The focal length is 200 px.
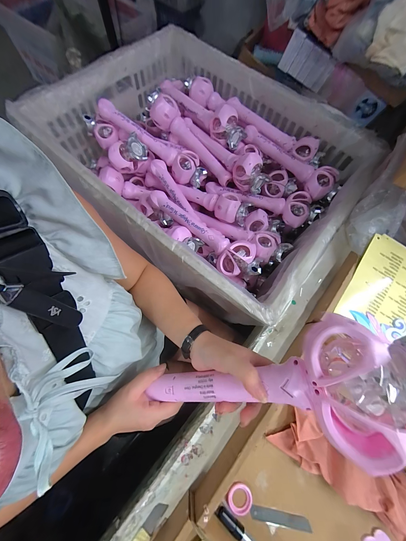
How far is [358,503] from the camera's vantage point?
300mm

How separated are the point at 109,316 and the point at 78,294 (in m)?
0.06

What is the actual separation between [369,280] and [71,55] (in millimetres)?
1440

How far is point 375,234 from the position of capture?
410mm

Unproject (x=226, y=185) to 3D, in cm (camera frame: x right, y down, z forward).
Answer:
(7.8, -28.5, 67.2)

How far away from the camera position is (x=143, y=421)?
284 millimetres

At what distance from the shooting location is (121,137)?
0.63 m

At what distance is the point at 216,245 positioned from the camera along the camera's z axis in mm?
528

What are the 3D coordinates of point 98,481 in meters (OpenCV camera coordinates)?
(-0.392, 0.793, 0.748)

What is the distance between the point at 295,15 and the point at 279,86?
0.499ft

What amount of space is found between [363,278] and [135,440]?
1.04m

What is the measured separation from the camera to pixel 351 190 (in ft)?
1.65

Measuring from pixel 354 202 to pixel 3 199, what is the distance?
0.60m

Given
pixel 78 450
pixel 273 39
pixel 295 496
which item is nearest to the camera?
pixel 78 450

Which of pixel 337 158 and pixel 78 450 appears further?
pixel 337 158

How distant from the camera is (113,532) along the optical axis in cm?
29.9

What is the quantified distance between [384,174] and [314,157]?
0.828ft

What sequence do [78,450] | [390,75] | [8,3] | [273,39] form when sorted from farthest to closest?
[8,3] > [273,39] > [390,75] > [78,450]

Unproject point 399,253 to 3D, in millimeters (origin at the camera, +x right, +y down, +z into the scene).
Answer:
(392, -34, 407)

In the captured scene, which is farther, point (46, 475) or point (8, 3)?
point (8, 3)

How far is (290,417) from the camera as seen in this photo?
35.4 centimetres

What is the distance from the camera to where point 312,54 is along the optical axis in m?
0.57

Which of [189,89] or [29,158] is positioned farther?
[189,89]
